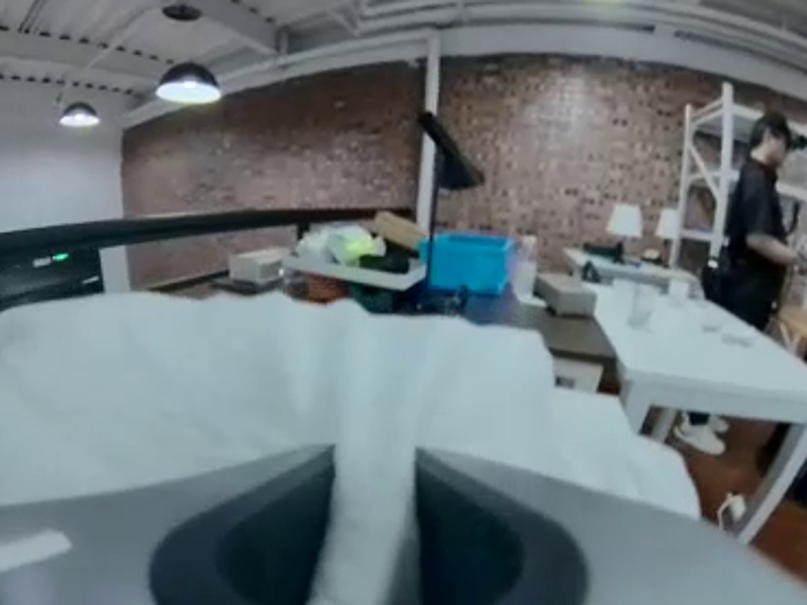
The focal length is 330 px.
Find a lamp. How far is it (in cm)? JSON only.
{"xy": [187, 82], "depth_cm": 208.6}
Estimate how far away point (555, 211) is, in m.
2.469
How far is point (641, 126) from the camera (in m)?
2.031
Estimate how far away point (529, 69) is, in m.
2.314
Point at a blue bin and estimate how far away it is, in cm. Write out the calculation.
Pixel: (470, 261)
Opposite edges: (433, 260), (509, 267)
Size in pixels = √((509 - 433)² + (267 - 260)²) = 76 px
Actual size ≈ 24.8 cm
Distance from the camera = focal length × actual size / size in pixels = 330 × 24.8 / 76 = 107.7 cm
